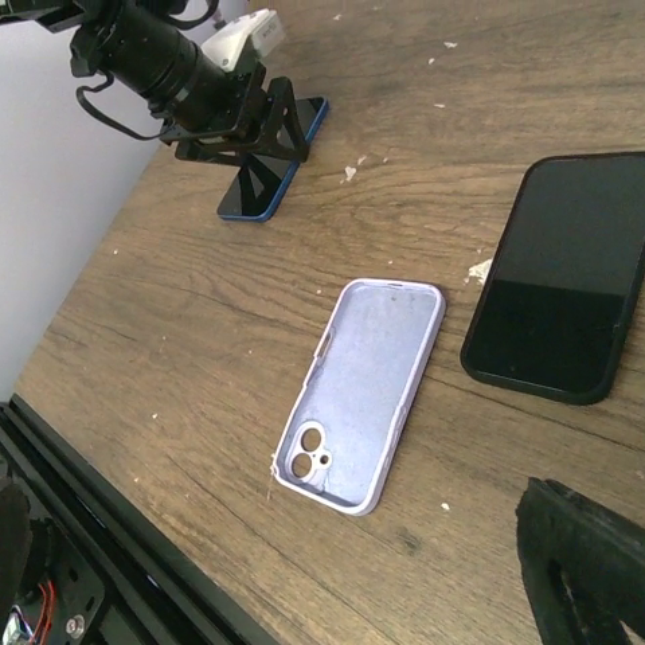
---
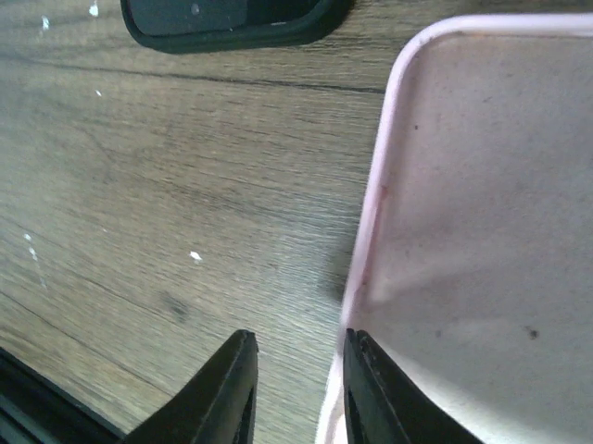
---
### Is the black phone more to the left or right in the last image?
left

